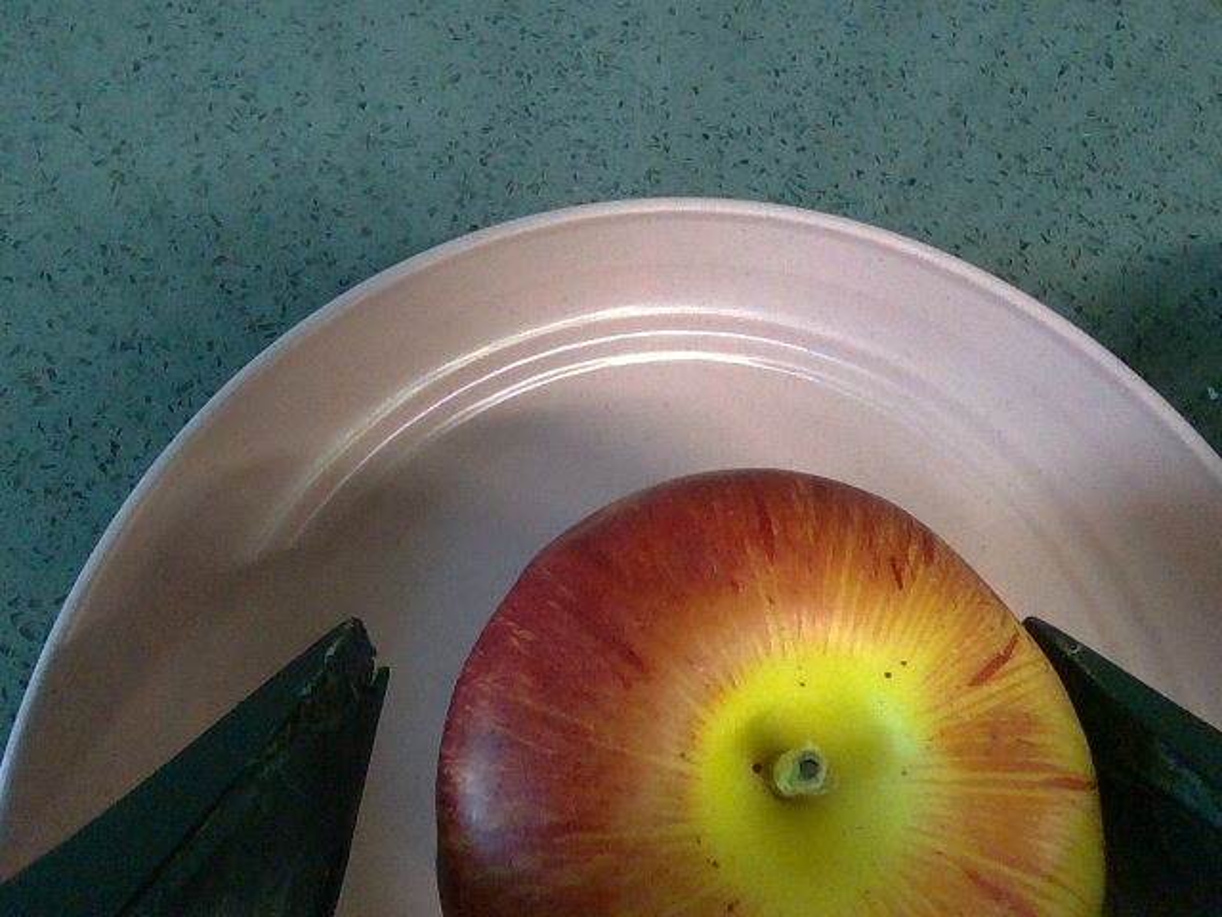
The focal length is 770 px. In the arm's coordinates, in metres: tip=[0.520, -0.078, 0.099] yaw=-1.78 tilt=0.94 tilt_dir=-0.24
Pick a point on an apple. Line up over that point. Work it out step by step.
Apple: at (764, 707)
Going straight down, the gripper lands at: (677, 629)
Error right in the image ≈ 0.004 m
Error up in the image ≈ -0.013 m
Image right, in the arm's axes = (cos(yaw), sin(yaw)) = (cos(-1.78), sin(-1.78)) = (-0.208, -0.978)
Image up, in the arm's axes = (-sin(yaw), cos(yaw)) = (0.978, -0.208)
Move = error right × image right + error up × image up = 0.004 × (-0.208, -0.978) + (-0.013) × (0.978, -0.208) = (-0.014, -0.001) m
Target = tip + move = (0.520, -0.078) + (-0.014, -0.001) = (0.506, -0.079) m
Distance to move = √((-0.014)² + (-0.001)²) = 0.014 m
Already lined up (within 0.02 m)? 0.014 < 0.02, so yes
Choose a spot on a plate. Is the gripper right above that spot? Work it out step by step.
Plate: at (571, 363)
Going straight down, the gripper lands at: (677, 629)
Error right in the image ≈ -0.016 m
Error up in the image ≈ 0.057 m
Image right, in the arm's axes = (cos(yaw), sin(yaw)) = (cos(-1.78), sin(-1.78)) = (-0.208, -0.978)
Image up, in the arm's axes = (-sin(yaw), cos(yaw)) = (0.978, -0.208)
Move = error right × image right + error up × image up = -0.016 × (-0.208, -0.978) + 0.057 × (0.978, -0.208) = (0.059, 0.004) m
Target = tip + move = (0.520, -0.078) + (0.059, 0.004) = (0.579, -0.074) m
Distance to move = √(0.059² + 0.004²) = 0.059 m
Lined up (within 0.02 m)? 0.059 ≥ 0.02, so no
